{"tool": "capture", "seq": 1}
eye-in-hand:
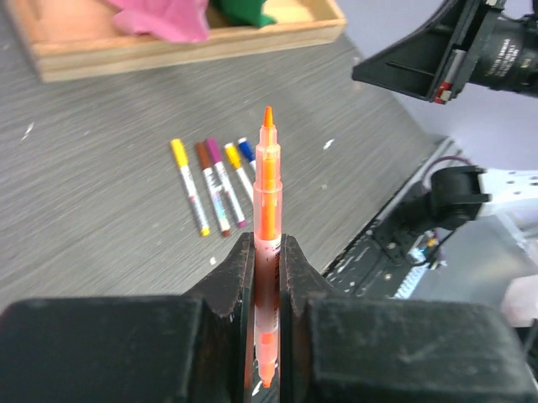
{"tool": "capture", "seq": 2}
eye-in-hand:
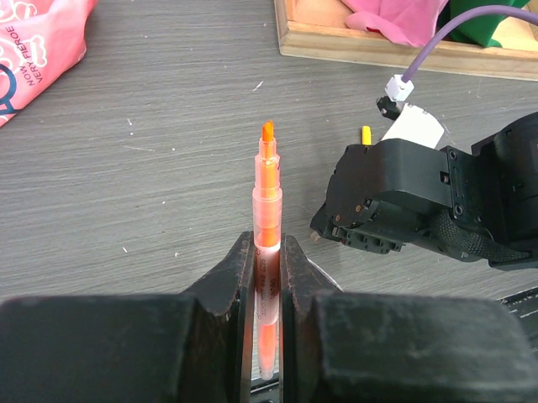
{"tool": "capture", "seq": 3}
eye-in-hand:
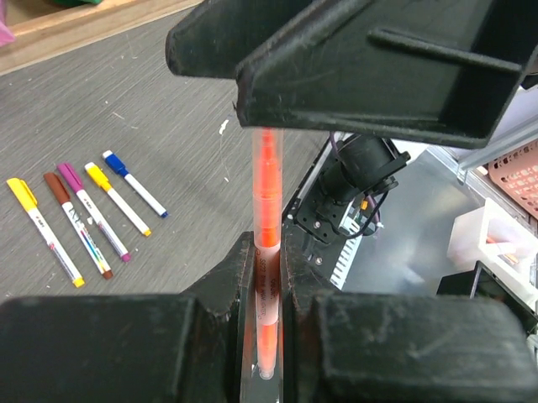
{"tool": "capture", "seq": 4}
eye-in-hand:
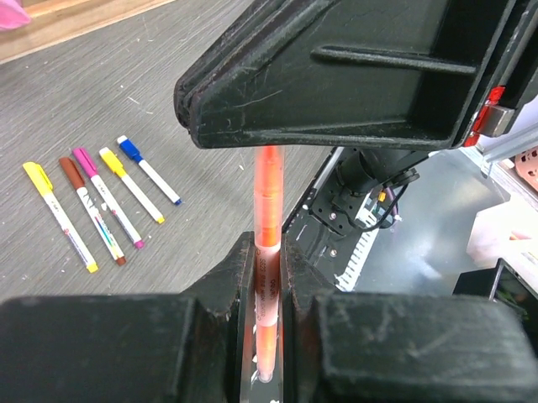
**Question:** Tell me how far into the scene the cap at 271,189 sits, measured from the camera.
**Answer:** Depth: 0.107 m.

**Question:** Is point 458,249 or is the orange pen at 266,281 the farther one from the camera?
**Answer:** That's point 458,249.

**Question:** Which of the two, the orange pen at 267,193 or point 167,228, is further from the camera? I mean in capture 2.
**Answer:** The farther one is point 167,228.

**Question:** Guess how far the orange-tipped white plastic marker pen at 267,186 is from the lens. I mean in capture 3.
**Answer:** About 0.106 m from the camera.

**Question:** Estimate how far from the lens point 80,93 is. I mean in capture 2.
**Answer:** Close to 0.419 m.

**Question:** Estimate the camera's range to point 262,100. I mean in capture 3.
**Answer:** Roughly 0.070 m.

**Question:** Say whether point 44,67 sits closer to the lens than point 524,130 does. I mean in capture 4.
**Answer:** yes

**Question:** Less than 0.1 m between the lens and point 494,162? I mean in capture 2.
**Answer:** no

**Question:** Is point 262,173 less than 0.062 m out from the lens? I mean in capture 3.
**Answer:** no

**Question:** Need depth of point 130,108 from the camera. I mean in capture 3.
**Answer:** Depth: 0.460 m.

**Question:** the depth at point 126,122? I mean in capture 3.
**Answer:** Maybe 0.449 m.

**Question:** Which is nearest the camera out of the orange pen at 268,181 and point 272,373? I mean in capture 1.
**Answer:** That would be the orange pen at 268,181.

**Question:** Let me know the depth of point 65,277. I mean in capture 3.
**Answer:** Approximately 0.352 m.

